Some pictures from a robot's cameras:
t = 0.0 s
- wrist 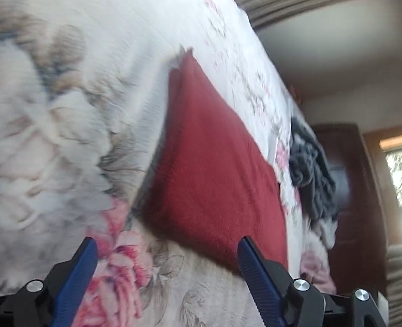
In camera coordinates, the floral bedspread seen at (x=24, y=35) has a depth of 9.1 cm.
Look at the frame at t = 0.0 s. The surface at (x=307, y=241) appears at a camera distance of 91.7 cm.
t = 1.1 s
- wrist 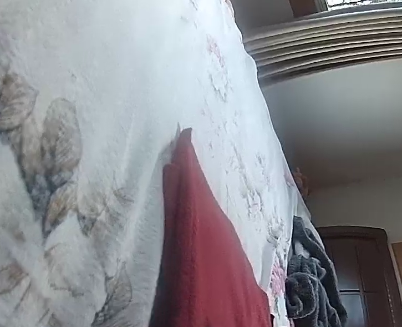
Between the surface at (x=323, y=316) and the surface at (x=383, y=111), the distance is 133.7 cm.
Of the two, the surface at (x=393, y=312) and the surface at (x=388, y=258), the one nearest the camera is the surface at (x=393, y=312).
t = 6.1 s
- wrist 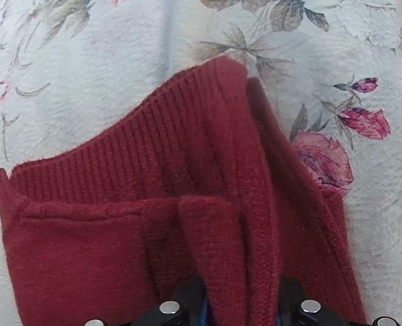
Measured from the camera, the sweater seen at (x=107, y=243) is 13.9 cm away.
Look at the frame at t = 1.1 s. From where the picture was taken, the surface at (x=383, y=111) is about 181.8 cm away.
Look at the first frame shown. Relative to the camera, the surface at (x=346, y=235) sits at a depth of 117.4 cm.
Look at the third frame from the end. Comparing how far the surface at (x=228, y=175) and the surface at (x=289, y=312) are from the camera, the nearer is the surface at (x=289, y=312).
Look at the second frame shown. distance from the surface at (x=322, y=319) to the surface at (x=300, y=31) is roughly 128.3 cm
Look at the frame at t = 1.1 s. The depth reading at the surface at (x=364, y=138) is 196.5 cm.
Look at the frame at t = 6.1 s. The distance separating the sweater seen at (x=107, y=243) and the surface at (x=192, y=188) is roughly 6.2 cm.
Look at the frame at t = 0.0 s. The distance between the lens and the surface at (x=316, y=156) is 108.0 cm.
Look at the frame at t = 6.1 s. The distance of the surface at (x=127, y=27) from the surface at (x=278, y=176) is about 20.2 cm.
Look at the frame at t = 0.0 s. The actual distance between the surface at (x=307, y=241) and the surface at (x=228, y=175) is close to 82.6 cm.
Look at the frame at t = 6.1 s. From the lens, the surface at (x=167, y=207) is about 13.6 cm away.
